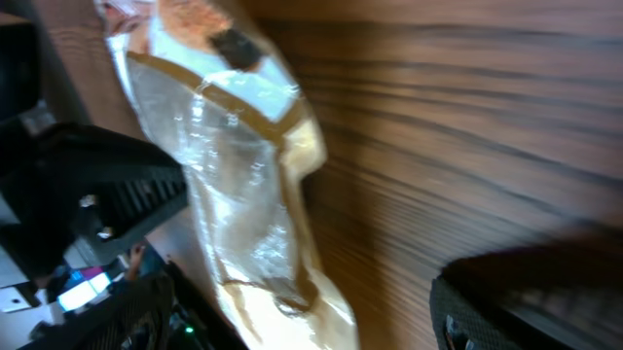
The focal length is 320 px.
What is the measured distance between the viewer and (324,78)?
3.69 inches

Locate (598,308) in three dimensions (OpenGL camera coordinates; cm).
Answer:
(6.1, -2.8, -6.6)

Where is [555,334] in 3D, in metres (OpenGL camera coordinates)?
(0.060, -0.039, -0.075)

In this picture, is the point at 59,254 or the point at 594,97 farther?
the point at 59,254

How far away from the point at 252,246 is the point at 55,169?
10.9 cm

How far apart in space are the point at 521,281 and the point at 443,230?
0.068 ft

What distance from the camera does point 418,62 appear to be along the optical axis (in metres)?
0.071

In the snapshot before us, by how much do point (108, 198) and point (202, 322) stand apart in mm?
326

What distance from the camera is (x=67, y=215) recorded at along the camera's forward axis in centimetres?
15.4

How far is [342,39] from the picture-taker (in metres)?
0.084

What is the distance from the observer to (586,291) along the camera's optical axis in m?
0.066

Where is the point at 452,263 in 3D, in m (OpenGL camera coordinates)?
(0.041, -0.026, -0.089)

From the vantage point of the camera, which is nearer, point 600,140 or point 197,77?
point 600,140

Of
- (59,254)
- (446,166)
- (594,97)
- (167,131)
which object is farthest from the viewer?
(59,254)

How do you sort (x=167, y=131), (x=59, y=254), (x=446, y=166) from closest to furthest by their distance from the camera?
(x=446, y=166), (x=167, y=131), (x=59, y=254)

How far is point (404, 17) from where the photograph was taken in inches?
2.72

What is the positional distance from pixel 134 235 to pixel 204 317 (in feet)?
1.002

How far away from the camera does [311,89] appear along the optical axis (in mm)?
100

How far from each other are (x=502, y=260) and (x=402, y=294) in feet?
0.140

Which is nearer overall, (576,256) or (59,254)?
(576,256)

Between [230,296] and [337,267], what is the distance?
0.045 meters

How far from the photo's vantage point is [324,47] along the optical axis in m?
0.089

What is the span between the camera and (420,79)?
73mm
